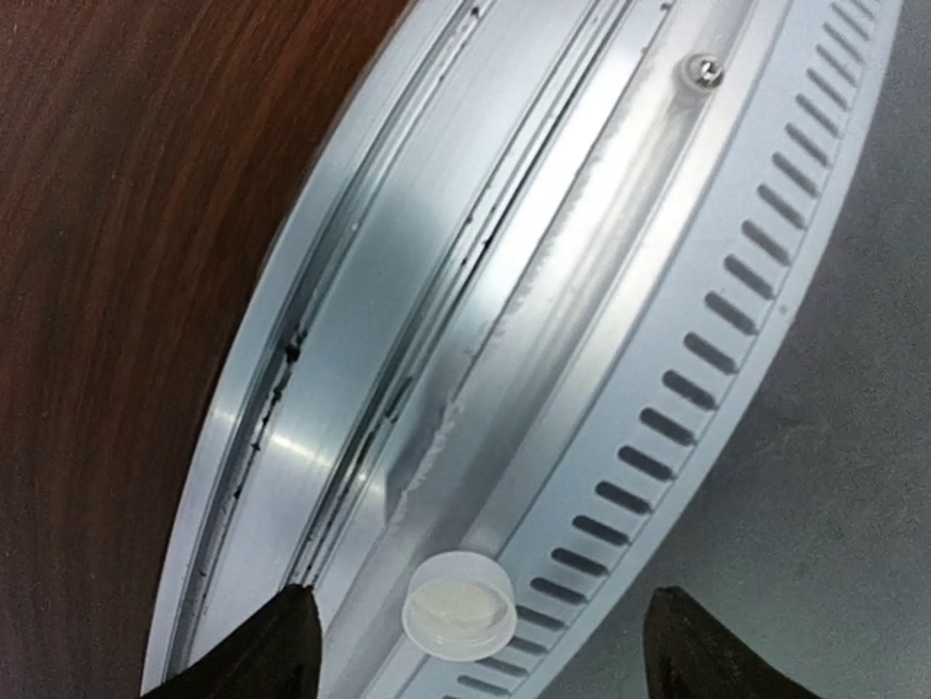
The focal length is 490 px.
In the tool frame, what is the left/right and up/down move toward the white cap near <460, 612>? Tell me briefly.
You'd move 0.006 m to the left and 0.031 m down.
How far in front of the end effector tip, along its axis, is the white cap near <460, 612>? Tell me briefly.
Approximately 0.024 m.
